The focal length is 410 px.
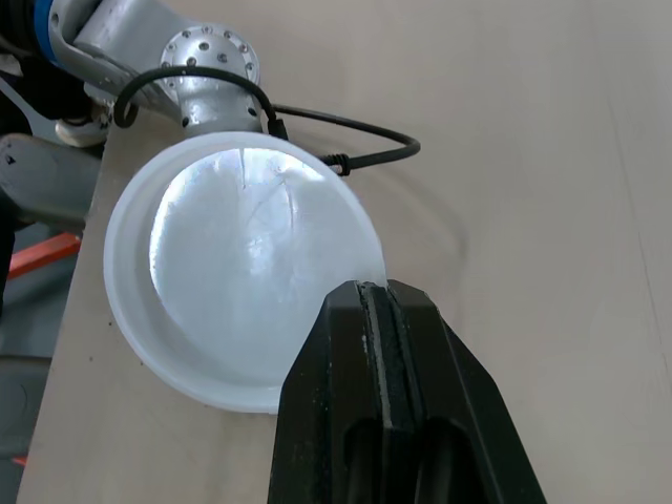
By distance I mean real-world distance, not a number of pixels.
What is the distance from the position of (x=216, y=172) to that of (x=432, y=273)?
7.32 inches

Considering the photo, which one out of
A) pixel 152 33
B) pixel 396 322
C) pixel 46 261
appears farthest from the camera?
pixel 46 261

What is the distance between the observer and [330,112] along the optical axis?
300 millimetres

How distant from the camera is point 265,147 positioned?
0.115 metres

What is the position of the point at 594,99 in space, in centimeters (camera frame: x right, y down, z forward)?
(20.8, -12.9, 33.0)

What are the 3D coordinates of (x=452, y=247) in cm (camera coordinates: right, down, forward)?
(7.5, -0.6, 27.7)

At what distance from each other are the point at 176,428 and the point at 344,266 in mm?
185

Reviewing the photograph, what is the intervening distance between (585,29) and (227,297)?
0.403 m

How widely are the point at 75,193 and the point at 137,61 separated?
10.60 inches

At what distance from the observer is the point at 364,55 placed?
32.2 centimetres

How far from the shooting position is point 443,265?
10.72 inches

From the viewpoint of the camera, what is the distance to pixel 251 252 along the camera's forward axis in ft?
0.370

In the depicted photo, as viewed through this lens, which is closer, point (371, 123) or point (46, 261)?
point (371, 123)

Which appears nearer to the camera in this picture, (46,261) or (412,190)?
(412,190)

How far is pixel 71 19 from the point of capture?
22.6 centimetres

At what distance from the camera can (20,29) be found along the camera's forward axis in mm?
235

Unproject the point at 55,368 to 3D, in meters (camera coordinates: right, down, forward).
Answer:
(-0.171, 0.066, 0.241)

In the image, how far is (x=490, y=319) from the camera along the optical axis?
263 mm

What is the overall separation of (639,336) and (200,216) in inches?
11.41

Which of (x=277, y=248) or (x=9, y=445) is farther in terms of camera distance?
(x=9, y=445)

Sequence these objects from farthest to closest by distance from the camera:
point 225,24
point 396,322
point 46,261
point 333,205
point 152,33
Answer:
point 46,261
point 225,24
point 152,33
point 333,205
point 396,322

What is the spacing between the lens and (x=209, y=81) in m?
0.223

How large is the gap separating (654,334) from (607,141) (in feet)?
0.494
